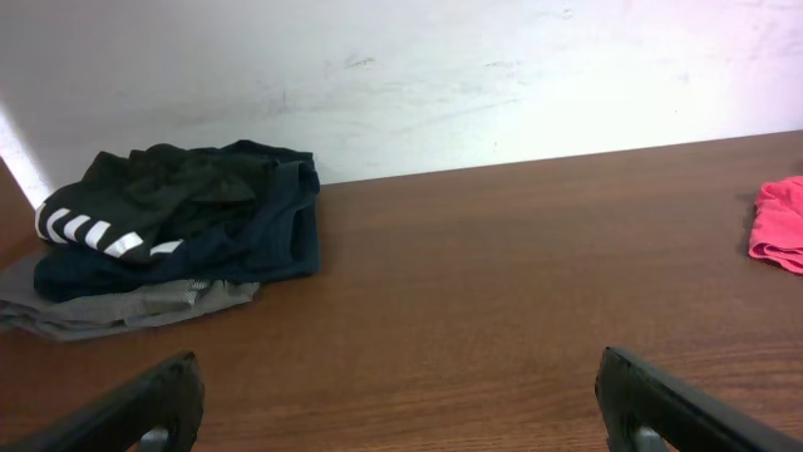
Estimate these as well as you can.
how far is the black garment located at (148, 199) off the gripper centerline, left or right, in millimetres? Just about 256 millimetres to the left.
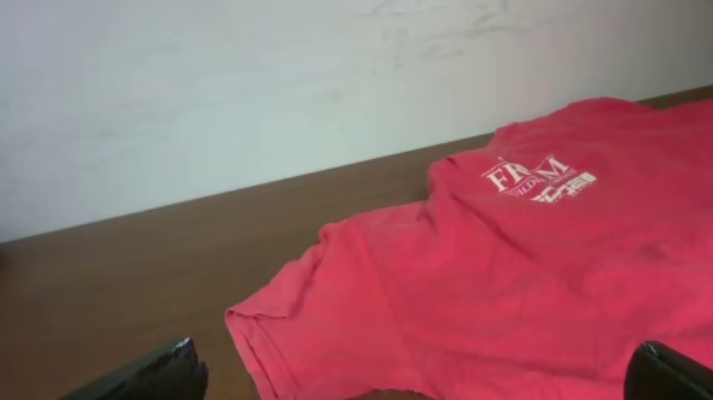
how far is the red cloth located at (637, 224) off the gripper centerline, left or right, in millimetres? Just about 183 millimetres to the right.
